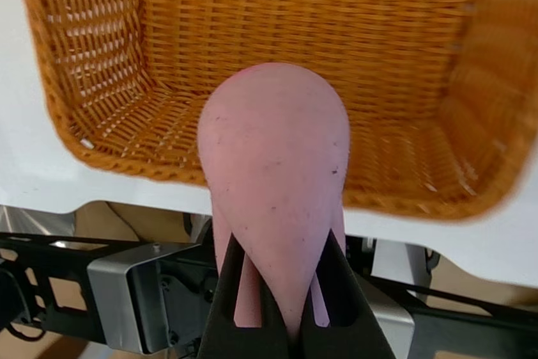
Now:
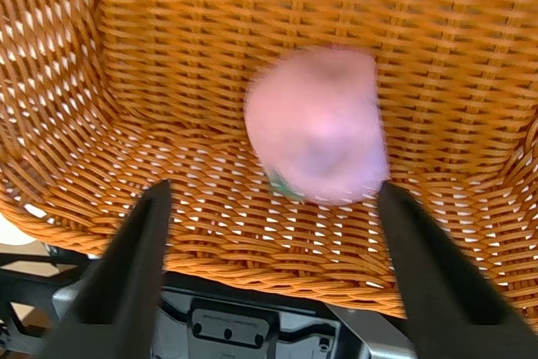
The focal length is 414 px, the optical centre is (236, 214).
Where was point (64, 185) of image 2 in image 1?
[110, 128]
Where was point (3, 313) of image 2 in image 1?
[43, 291]
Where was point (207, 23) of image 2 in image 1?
[216, 14]
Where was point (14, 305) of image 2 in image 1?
[52, 283]
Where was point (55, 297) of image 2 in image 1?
[90, 268]
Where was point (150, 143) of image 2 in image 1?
[173, 104]
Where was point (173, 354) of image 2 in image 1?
[189, 329]
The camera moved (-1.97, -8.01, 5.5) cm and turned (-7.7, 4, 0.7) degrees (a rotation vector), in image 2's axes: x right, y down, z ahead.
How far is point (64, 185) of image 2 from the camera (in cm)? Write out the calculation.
Same point in image 1: (110, 128)
Lens distortion: small
With the camera's turn undone = (110, 128) rotated by (7.7, -4, -0.7) degrees = (71, 67)
Disparity in y = 67 - 185 = -118 px
Pixels from centre = 67 - 214 = -147 px
Depth = (focal length * move down - pixels from centre * move ahead) / disparity = (414 * (-8.01) - (-147) * 5.5) / (-118) = (-3316.14 - (-808.5)) / (-118) = -2507.64 / (-118) = 21.3 cm
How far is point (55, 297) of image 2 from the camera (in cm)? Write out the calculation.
Same point in image 1: (90, 268)
Lens distortion: small
With the camera's turn undone = (90, 268) rotated by (7.7, -4, -0.7) degrees = (58, 215)
Disparity in y = 215 - 297 = -82 px
Pixels from centre = 215 - 214 = 1 px
Depth = (focal length * move down - pixels from centre * move ahead) / disparity = (414 * (-8.01) - 1 * 5.5) / (-82) = (-3316.14 - 5.5) / (-82) = -3321.64 / (-82) = 40.5 cm
